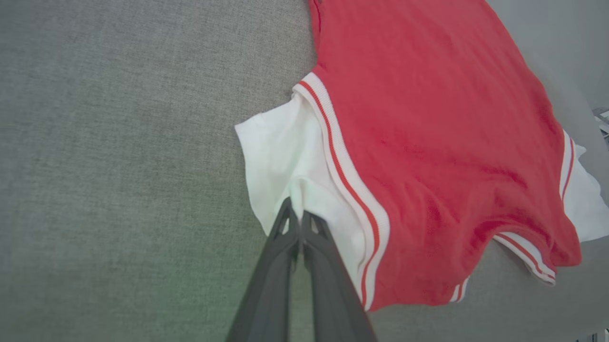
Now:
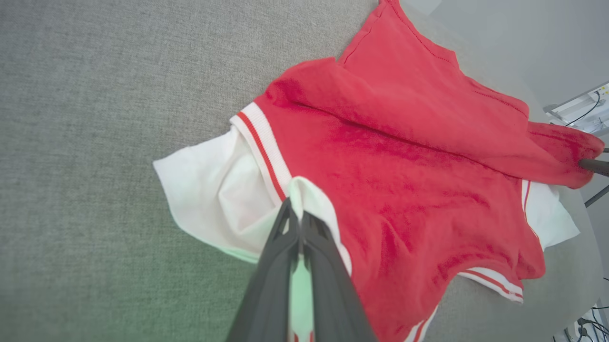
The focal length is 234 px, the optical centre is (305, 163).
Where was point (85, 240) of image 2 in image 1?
[177, 171]
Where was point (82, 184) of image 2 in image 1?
[175, 126]
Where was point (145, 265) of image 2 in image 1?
[222, 198]
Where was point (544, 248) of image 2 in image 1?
[581, 240]
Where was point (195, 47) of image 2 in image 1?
[265, 20]
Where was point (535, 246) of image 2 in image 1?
[571, 235]
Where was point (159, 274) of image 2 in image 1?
[233, 207]
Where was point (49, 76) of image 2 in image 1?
[149, 36]
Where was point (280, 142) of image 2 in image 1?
[336, 107]
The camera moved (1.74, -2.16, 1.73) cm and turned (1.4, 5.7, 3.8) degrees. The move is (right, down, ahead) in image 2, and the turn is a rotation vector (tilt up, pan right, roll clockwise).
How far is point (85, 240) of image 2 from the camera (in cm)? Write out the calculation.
Same point in image 1: (177, 171)
Lens distortion: too large to triangulate
Estimated depth ≈ 9.7 cm
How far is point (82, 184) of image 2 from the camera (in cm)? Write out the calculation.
Same point in image 1: (175, 126)
Lens distortion: too large to triangulate
Estimated depth ≈ 10.1 cm
